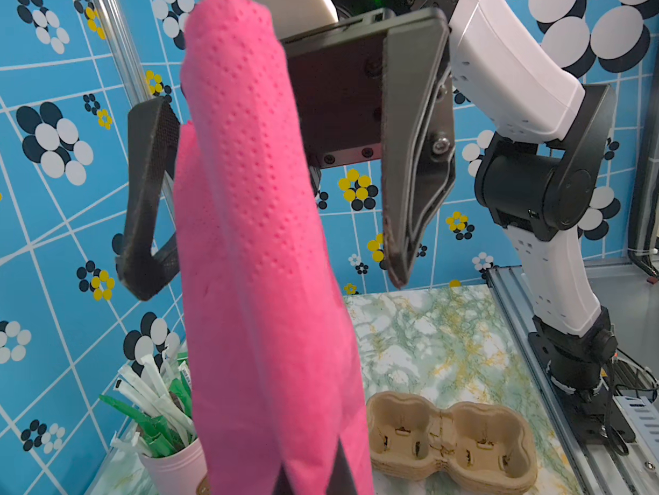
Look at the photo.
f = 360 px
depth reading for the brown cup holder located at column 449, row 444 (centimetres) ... 49
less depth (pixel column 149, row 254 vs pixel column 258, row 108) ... pixel column 258, row 108
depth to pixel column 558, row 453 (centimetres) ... 52
